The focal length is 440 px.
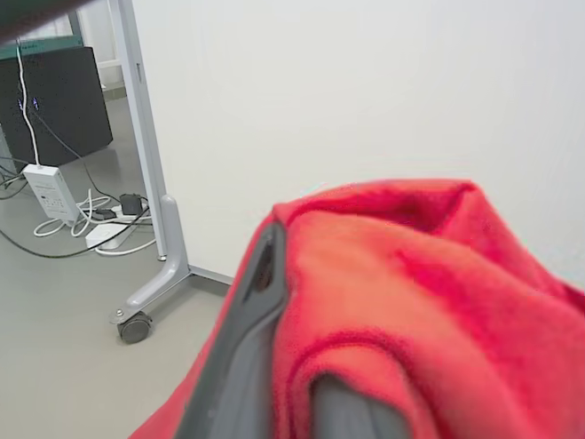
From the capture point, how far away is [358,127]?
63.6 centimetres

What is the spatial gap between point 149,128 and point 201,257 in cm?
28.6

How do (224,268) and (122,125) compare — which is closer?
(224,268)

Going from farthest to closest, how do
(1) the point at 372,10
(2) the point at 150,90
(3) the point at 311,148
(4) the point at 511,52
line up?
(2) the point at 150,90, (3) the point at 311,148, (1) the point at 372,10, (4) the point at 511,52

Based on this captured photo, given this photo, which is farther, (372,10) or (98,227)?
(98,227)

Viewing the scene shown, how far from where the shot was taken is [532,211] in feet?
1.849

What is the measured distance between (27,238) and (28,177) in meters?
0.213

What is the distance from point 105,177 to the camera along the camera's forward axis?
175.0cm

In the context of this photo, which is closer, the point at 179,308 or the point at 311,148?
the point at 311,148

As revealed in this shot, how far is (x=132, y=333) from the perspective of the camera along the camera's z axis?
0.859 m

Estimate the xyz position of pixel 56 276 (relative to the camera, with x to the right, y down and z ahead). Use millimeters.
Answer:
(-600, 145, 1101)

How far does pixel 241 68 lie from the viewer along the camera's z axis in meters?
0.693

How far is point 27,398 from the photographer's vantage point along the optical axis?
2.490ft

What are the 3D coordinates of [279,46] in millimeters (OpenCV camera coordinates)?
(-21, -258, 646)

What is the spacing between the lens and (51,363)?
2.735 ft

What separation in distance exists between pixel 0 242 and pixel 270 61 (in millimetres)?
1099

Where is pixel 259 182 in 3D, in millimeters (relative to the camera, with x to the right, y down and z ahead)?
(-60, -65, 772)

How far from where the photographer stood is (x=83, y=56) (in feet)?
5.946

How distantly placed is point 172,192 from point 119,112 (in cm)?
191.1

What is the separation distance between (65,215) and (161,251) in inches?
14.84

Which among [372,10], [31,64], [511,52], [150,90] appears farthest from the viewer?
[31,64]

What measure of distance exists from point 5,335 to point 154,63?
650mm

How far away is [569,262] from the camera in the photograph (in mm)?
566
